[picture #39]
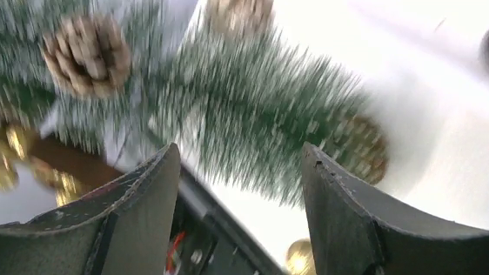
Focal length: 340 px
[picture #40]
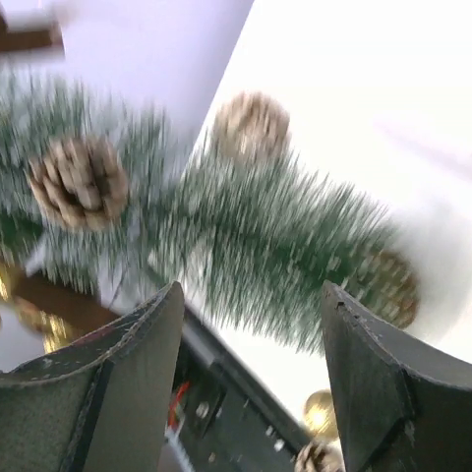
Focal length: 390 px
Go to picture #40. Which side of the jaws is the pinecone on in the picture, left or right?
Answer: Left.
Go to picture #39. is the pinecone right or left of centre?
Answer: Left.
